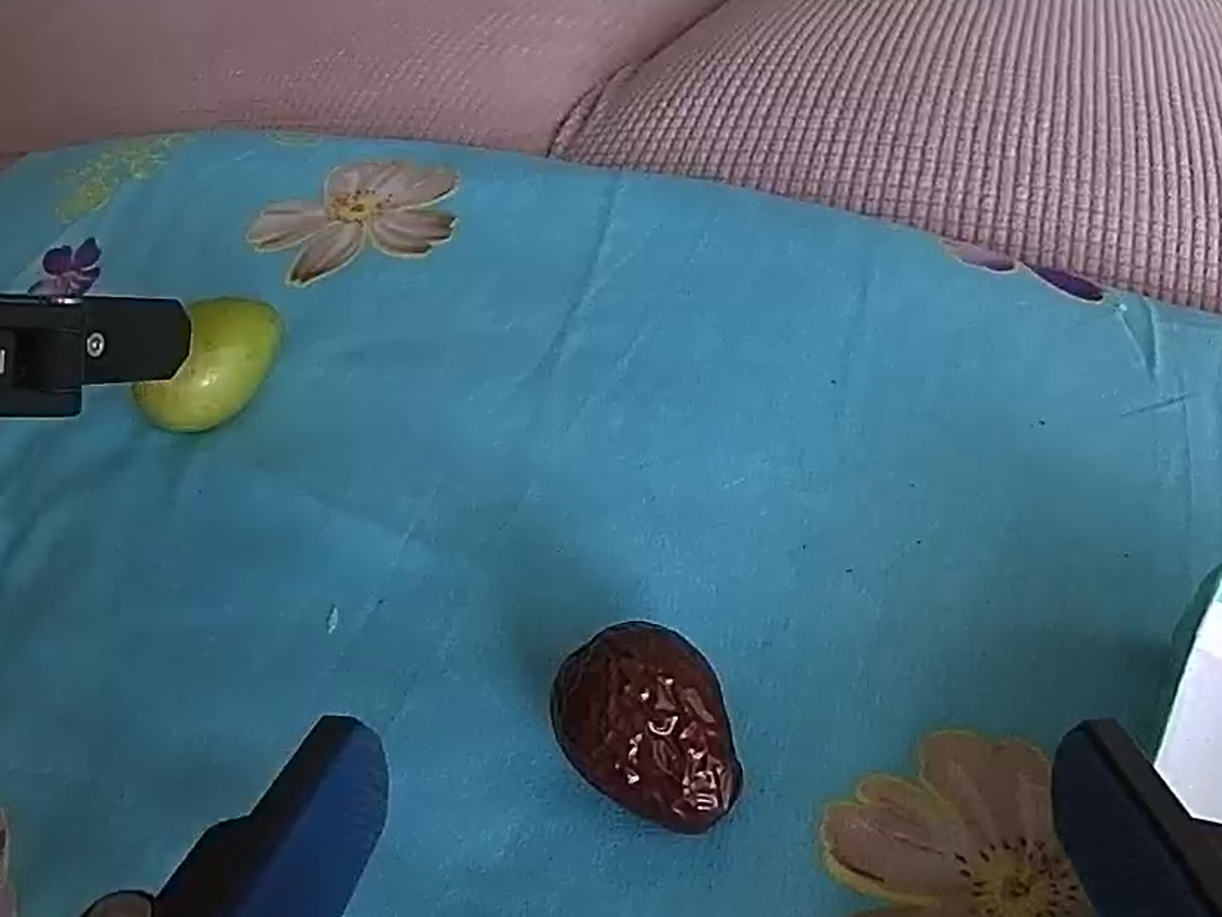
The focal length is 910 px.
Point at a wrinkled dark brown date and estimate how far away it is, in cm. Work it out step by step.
Location: (647, 723)
Edge pixels: (598, 632), (699, 833)
Apparent size = √((699 - 598)² + (833 - 632)²) = 225 px
Physical size ≈ 4.5 cm
Distance from the camera = focal length · physical size / apparent size = 910 · 4.5 / 225 = 18.2 cm
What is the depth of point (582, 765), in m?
0.172
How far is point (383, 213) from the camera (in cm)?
32.2
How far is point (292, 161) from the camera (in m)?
0.348
